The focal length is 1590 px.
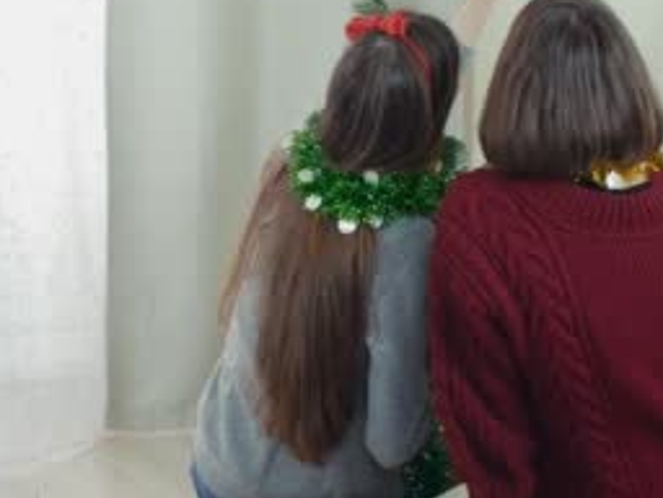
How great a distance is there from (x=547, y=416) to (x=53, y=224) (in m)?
1.27

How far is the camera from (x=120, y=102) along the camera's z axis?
3.01 metres

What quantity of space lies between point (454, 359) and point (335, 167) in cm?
28

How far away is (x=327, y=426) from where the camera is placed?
199 centimetres

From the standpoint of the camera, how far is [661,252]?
1.93 meters

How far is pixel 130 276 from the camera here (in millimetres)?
3052

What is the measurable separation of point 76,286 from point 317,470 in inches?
41.4

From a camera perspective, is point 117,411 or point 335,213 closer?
point 335,213

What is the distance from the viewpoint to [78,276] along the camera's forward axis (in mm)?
2949

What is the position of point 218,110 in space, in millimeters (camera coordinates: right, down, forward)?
(-220, -271, 3100)

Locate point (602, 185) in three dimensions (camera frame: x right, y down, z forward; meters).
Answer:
(0.34, -0.08, 1.98)

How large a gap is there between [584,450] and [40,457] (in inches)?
50.8

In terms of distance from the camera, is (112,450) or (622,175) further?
(112,450)

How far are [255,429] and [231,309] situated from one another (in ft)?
0.58

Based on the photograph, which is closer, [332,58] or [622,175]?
[622,175]

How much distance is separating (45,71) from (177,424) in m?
0.74

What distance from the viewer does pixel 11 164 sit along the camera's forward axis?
2.87 metres

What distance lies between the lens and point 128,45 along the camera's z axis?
9.81 ft

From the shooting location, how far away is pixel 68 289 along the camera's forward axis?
2945 mm

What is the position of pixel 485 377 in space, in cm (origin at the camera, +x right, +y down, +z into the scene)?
(19, 15, 191)

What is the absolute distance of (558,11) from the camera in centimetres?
193
